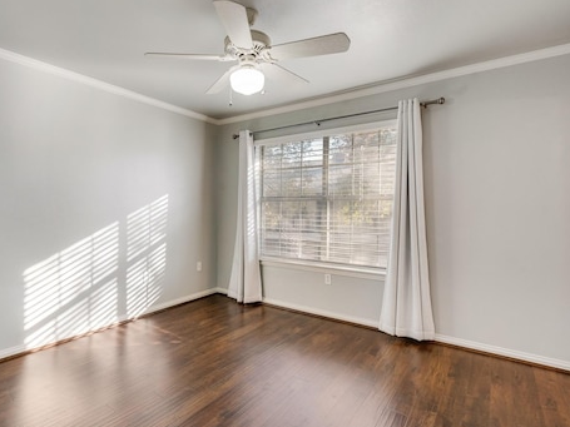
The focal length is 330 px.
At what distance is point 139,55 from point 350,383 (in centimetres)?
301

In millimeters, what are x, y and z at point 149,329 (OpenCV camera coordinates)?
(-1391, 1185, 3215)

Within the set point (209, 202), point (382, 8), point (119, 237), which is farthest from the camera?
point (209, 202)

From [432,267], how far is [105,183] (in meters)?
3.30

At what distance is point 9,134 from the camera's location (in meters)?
2.45

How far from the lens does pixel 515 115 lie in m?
2.88

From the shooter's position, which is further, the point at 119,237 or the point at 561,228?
the point at 119,237

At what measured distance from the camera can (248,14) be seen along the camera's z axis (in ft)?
6.65

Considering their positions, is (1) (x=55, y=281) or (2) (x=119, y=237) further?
(2) (x=119, y=237)

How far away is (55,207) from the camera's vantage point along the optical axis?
2777 millimetres

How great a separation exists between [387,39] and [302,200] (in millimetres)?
1950

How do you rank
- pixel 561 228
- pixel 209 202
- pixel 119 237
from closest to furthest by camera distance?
pixel 561 228, pixel 119 237, pixel 209 202

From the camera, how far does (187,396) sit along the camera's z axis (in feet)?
6.89

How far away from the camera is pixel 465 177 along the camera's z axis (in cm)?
307

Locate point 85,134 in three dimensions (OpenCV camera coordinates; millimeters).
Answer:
(-1955, -772, 3015)

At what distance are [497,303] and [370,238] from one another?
1.19 metres

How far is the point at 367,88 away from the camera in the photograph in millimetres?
3501

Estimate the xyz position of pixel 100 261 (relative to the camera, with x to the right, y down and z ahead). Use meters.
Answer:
(-1.88, 0.48, 3.15)

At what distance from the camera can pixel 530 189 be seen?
283 cm

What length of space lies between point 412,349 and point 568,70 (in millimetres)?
2524

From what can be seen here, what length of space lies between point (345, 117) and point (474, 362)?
2.55m

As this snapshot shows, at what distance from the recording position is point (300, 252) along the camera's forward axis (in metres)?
4.02

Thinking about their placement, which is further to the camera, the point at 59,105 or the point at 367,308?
the point at 367,308
